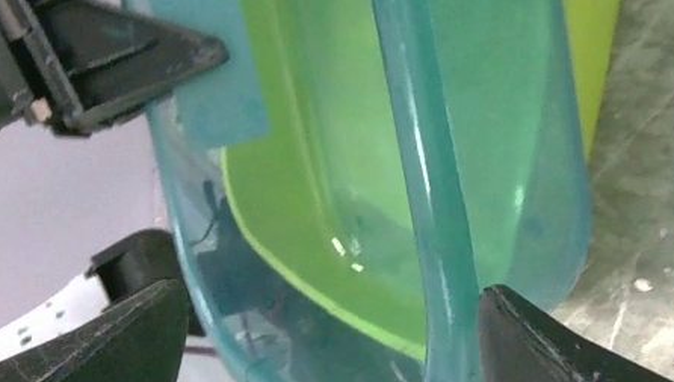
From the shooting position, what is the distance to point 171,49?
0.339 m

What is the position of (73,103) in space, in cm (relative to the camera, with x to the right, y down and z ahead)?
(-12.8, -4.2, 32.3)

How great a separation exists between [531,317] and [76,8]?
0.296 meters

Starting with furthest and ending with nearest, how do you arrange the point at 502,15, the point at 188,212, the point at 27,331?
the point at 27,331 → the point at 188,212 → the point at 502,15

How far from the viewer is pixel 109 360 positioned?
0.103 meters

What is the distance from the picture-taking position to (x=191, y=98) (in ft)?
1.144

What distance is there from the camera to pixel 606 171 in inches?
12.47

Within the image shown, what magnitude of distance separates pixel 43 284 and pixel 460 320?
762mm

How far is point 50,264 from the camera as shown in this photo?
80.2 centimetres

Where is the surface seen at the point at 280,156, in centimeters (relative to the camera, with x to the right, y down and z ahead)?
(-3.1, -1.9, 36.4)

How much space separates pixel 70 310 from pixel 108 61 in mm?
251

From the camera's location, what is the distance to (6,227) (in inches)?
29.57

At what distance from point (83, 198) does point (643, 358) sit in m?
0.667

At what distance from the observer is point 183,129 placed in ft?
1.146

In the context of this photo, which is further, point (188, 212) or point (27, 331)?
point (27, 331)

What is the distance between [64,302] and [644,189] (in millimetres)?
418

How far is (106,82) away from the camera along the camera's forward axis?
13.17 inches

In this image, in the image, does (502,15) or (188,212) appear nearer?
(502,15)

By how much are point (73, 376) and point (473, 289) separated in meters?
0.095

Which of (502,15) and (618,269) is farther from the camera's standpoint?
(618,269)

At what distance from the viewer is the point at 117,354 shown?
0.106 m

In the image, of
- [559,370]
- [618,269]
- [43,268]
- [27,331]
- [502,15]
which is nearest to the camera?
[559,370]

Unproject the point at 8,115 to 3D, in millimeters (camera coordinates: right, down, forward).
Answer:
(-167, -38, 339)
